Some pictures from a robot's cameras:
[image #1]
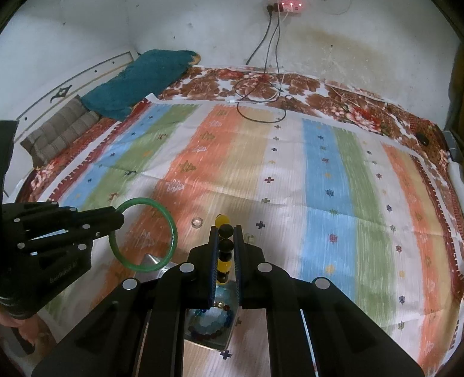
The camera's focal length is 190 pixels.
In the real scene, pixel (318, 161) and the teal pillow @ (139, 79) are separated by 0.82 metres, point to point.
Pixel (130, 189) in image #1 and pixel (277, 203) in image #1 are 0.32 metres apart.
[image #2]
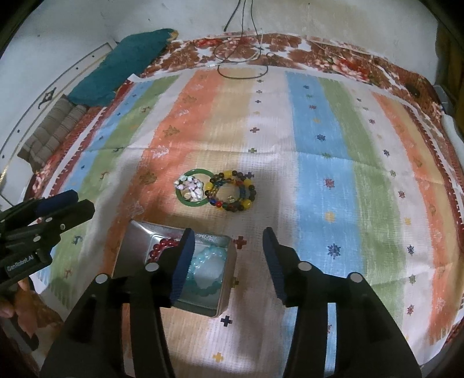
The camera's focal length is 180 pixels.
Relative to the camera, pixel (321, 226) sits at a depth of 0.24 metres.
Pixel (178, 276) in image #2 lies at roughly 0.08 metres from the camera.
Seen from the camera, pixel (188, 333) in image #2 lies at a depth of 0.18 metres.
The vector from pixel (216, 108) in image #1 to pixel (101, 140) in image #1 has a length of 0.44 metres.
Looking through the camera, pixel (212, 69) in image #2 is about 0.53 metres away.
